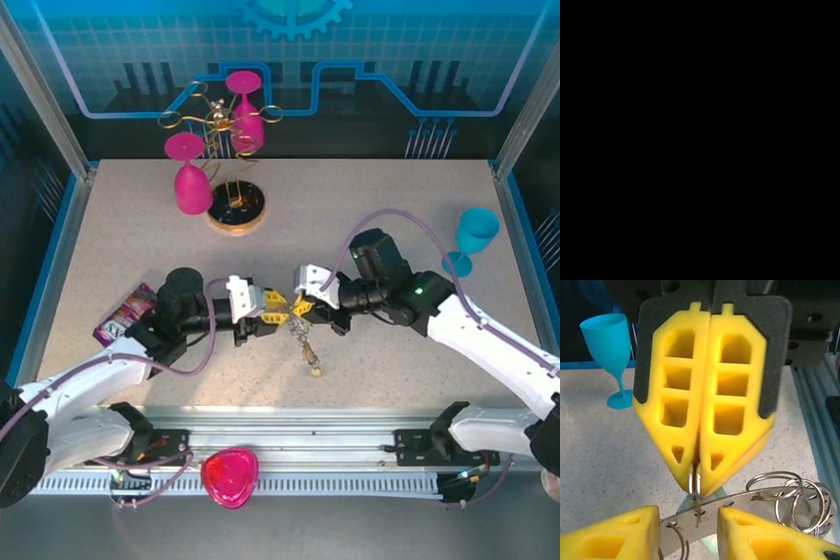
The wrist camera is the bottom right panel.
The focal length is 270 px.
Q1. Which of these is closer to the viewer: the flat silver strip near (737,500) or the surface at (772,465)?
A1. flat silver strip near (737,500)

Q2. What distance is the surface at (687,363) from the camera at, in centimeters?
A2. 9.4

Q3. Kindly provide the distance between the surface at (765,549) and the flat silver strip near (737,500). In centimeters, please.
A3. 3.7

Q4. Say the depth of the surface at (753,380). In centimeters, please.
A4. 9.1

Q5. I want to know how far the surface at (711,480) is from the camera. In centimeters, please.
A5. 9.4

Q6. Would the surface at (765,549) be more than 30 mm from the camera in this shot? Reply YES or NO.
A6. YES.

